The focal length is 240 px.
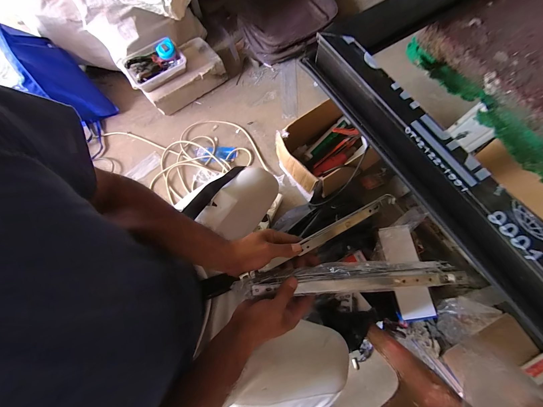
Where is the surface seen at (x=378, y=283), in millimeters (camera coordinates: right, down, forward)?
(173, 129, 381)

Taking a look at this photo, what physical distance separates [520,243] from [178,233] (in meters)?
0.388

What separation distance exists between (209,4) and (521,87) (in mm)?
1301

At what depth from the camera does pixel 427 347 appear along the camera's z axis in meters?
0.701

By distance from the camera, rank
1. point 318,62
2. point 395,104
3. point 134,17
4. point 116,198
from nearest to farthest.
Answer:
point 395,104 < point 318,62 < point 116,198 < point 134,17

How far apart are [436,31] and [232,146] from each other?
767 millimetres

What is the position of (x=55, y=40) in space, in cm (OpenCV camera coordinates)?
(-85.0, -64.0, 92.1)

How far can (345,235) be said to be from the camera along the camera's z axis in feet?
2.325

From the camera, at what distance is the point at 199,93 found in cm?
101.3

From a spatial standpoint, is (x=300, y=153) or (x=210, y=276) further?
(x=300, y=153)

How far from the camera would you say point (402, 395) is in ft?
1.309

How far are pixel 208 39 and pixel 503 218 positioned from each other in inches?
52.38

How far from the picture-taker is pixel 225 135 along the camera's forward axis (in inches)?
38.86

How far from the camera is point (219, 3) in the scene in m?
1.098

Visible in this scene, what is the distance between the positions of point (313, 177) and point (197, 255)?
41.3cm

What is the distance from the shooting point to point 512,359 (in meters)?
0.676

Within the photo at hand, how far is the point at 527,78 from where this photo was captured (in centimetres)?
24.5

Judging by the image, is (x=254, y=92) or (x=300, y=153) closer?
(x=300, y=153)

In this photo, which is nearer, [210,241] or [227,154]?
[210,241]

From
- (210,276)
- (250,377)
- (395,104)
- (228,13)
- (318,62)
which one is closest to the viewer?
(395,104)

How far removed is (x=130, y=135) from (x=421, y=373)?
1.189 m

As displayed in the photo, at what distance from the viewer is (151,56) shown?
0.917 meters

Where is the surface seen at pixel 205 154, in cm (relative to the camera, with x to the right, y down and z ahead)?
(-26.6, -19.8, 94.7)
